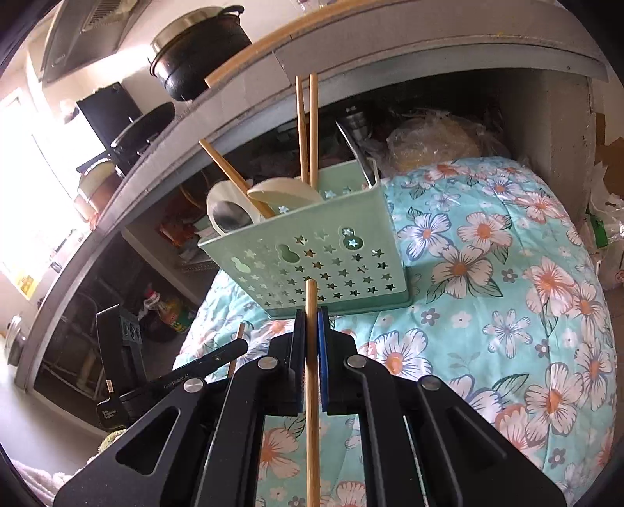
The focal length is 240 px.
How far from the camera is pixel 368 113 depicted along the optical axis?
0.63 m

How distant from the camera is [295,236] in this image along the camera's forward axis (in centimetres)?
19.3

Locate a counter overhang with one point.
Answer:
(351, 51)

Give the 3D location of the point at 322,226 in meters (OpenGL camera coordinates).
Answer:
(0.010, 0.023, -0.181)

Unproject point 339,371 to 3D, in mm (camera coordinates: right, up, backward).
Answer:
(11, -43, -83)

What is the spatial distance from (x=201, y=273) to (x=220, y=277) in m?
0.77

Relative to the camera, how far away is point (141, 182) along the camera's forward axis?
471 millimetres

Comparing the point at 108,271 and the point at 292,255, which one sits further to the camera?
the point at 108,271

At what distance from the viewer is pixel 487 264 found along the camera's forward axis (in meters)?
0.20

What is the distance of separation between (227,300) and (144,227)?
2.669 feet

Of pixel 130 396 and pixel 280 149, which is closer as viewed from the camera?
pixel 130 396

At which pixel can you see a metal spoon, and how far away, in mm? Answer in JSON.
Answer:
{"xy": [230, 215], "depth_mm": 197}

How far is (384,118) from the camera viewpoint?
616 mm

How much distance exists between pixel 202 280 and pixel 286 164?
72.0 cm

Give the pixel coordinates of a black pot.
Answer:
(199, 51)

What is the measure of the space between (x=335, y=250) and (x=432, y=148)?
1.086ft

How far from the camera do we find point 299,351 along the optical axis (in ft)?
0.31

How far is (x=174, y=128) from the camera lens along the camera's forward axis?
0.34 m

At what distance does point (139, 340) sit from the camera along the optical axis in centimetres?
21.3

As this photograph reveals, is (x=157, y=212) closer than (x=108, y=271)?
Yes
